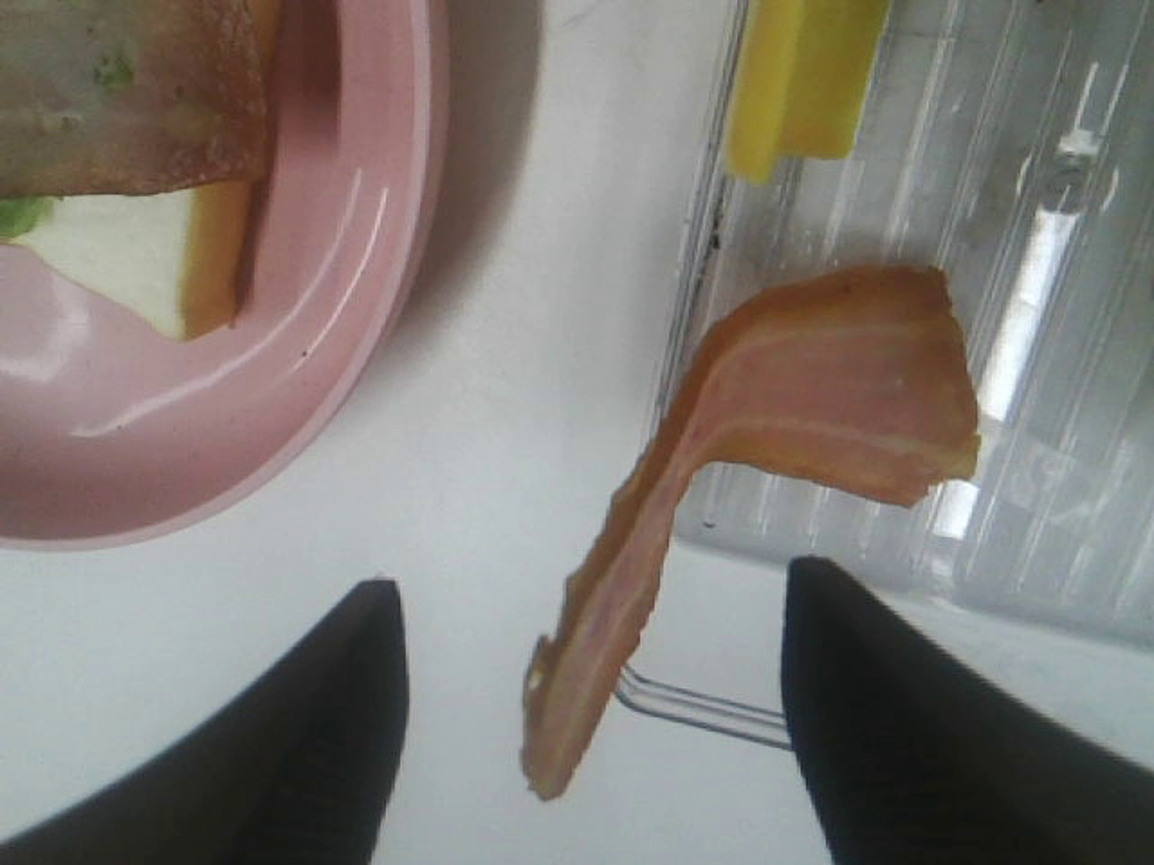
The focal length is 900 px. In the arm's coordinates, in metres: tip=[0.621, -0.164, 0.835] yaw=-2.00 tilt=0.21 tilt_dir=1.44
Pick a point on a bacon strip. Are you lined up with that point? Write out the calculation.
Bacon strip: pixel (832, 382)
Where the gripper would land: (578, 634)
Error right in the image ~ 0.037 m
Error up in the image ~ 0.010 m
Image right, in the arm's axes = (cos(yaw), sin(yaw)) = (cos(-2.00), sin(-2.00)) = (-0.416, -0.909)
Image up, in the arm's axes = (-sin(yaw), cos(yaw)) = (0.909, -0.416)
Move = error right * image right + error up * image up = 0.037 * (-0.416, -0.909) + 0.010 * (0.909, -0.416) = (-0.006, -0.038) m
Target = tip + move = (0.621, -0.164) + (-0.006, -0.038) = (0.615, -0.202) m
Length of the move = sqrt((-0.006)**2 + (-0.038)**2) = 0.038 m
Lined up (within 0.02 m)? 0.038 >= 0.02, so no
